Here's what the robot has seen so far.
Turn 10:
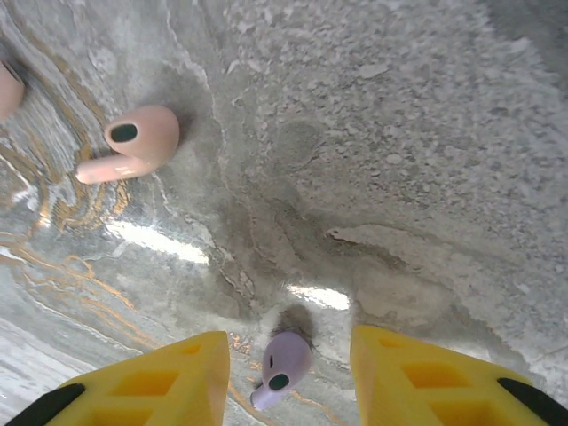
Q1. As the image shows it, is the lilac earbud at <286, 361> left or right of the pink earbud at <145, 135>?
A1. Right.

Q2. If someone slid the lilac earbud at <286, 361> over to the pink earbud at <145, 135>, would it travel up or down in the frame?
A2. Up.

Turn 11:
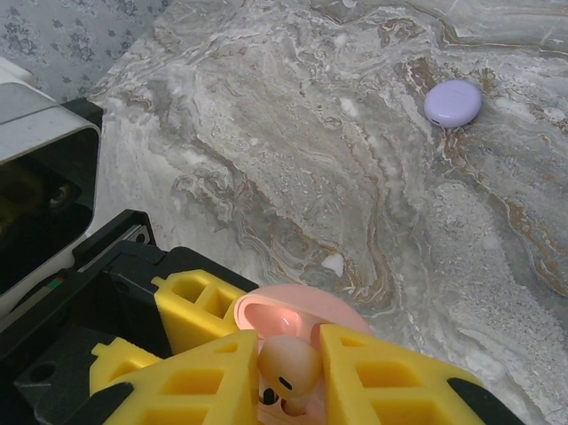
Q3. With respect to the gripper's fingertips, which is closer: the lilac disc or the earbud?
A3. The earbud.

